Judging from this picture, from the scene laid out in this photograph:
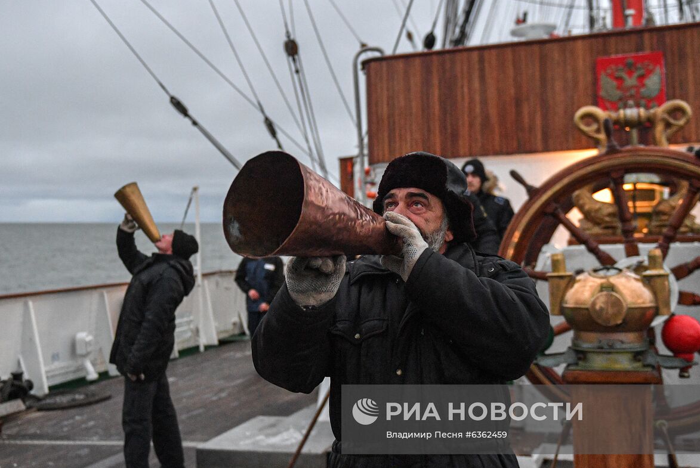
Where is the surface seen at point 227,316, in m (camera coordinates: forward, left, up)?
(10.69, 1.81, -1.23)

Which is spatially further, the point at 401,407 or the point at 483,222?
the point at 483,222

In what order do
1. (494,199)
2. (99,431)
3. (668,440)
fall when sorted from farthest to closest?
(99,431) > (494,199) > (668,440)

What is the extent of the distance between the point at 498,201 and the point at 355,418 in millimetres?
3027

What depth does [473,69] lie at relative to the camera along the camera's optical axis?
6.05 metres

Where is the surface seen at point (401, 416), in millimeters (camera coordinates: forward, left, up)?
(1542, -111, -389)

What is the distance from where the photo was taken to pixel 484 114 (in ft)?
19.9

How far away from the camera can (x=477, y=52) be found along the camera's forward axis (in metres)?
6.04

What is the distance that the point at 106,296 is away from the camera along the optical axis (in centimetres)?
798

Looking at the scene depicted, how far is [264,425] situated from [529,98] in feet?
11.1

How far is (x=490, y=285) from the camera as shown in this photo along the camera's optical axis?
4.79 ft

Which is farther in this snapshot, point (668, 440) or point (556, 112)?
point (556, 112)

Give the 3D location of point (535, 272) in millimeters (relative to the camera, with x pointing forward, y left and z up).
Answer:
(3375, -863, -178)

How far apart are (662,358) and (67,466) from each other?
3633mm

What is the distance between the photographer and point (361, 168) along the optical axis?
555cm

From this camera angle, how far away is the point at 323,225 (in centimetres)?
119

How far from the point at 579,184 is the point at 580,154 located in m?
2.74

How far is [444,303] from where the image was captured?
1.38 m

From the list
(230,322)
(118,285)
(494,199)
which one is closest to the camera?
(494,199)

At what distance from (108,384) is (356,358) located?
6.32 meters

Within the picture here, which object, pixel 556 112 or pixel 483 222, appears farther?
pixel 556 112

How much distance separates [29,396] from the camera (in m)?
6.52

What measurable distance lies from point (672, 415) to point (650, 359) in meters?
1.05
